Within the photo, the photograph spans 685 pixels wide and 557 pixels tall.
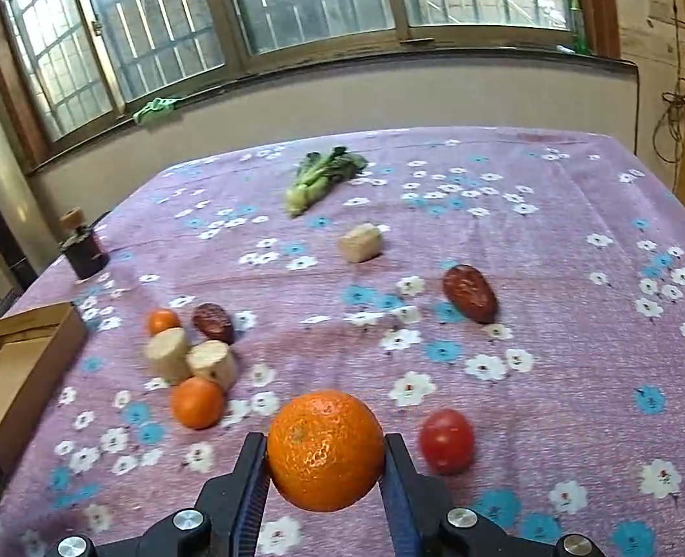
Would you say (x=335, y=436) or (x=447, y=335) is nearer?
(x=335, y=436)

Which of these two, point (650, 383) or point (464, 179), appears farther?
point (464, 179)

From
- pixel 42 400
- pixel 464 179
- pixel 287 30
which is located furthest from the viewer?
pixel 287 30

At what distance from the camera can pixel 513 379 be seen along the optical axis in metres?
0.219

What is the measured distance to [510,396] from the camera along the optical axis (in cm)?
20.8

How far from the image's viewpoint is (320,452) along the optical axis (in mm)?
95

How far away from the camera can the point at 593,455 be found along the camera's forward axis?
6.53 inches

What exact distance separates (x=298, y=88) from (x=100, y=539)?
136.1 centimetres

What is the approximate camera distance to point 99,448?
22.8 cm

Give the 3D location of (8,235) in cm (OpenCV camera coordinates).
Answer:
(-163.6, -29.8, 145.0)

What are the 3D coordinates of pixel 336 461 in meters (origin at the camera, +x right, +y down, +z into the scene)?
(-0.001, 0.046, 0.094)

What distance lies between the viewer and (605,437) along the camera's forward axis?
172 millimetres

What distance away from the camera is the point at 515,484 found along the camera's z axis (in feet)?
0.544

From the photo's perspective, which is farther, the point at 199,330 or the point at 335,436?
the point at 199,330

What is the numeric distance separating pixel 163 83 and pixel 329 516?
1907 mm

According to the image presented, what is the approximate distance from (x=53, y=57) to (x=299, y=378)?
7.780 feet

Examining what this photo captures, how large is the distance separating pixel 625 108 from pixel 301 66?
109.5 centimetres

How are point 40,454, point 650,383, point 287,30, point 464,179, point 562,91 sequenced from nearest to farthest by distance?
1. point 650,383
2. point 40,454
3. point 464,179
4. point 562,91
5. point 287,30

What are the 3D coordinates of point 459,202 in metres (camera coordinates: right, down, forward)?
(0.126, -0.085, 0.414)

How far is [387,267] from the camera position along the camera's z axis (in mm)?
335

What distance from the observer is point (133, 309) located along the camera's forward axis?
0.367 meters

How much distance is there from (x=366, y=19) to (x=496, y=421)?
1492mm

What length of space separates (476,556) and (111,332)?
382mm
